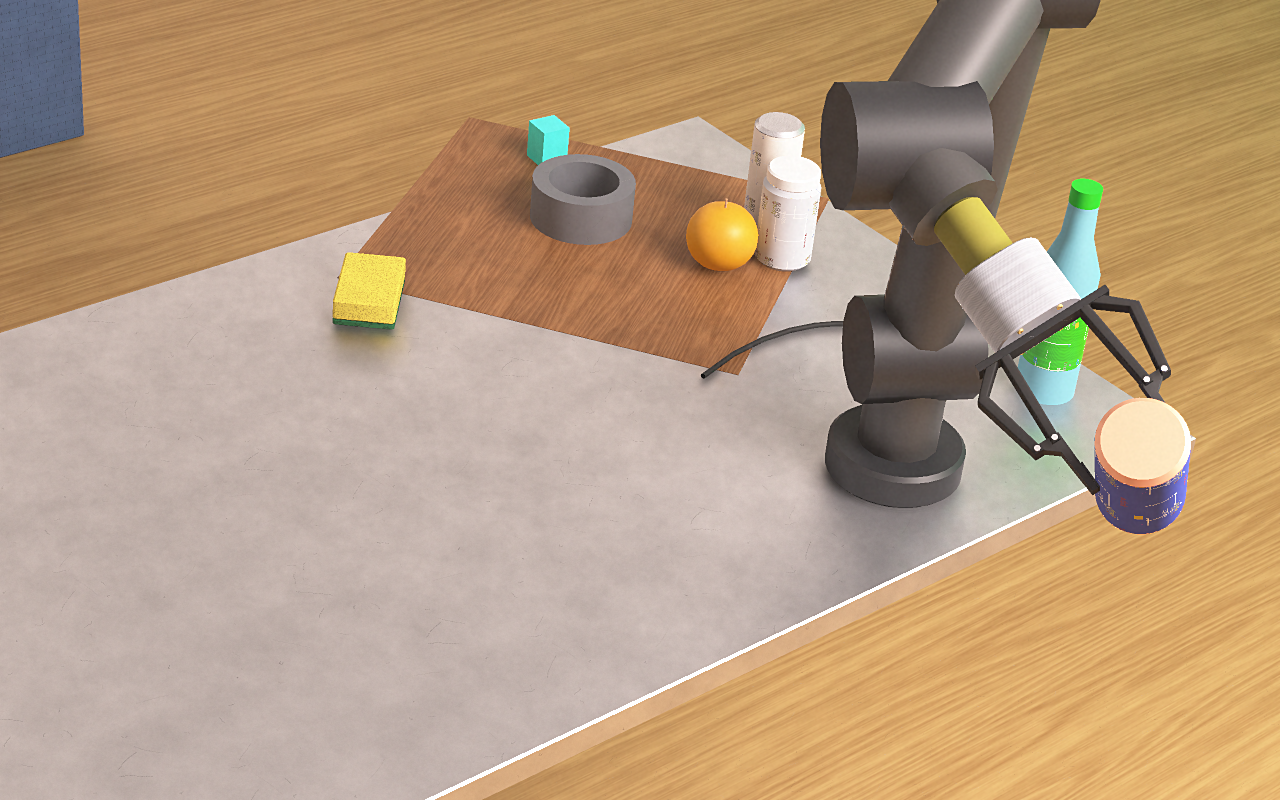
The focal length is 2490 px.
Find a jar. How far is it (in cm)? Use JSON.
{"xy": [788, 213], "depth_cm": 258.4}
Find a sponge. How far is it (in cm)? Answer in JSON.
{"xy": [369, 291], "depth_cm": 247.5}
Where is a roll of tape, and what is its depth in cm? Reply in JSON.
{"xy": [582, 199], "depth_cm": 262.3}
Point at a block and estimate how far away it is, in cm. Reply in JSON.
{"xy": [547, 139], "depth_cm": 275.1}
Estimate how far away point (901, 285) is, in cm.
219.2
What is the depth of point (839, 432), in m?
2.33
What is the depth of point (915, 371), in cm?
222.9
